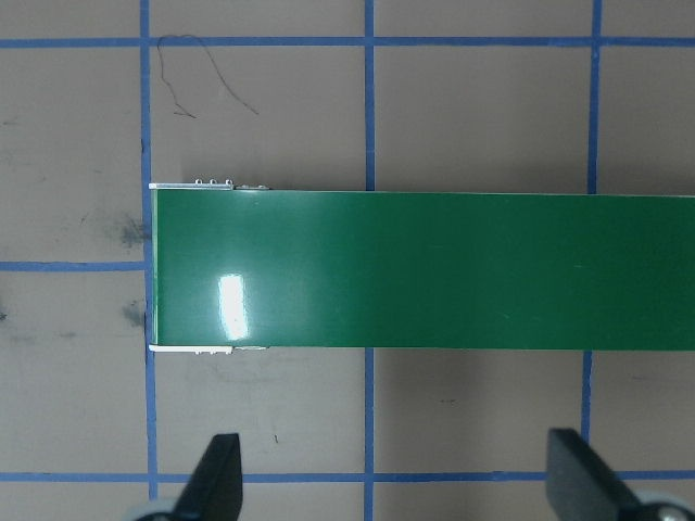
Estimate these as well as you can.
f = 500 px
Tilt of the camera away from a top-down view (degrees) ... 3
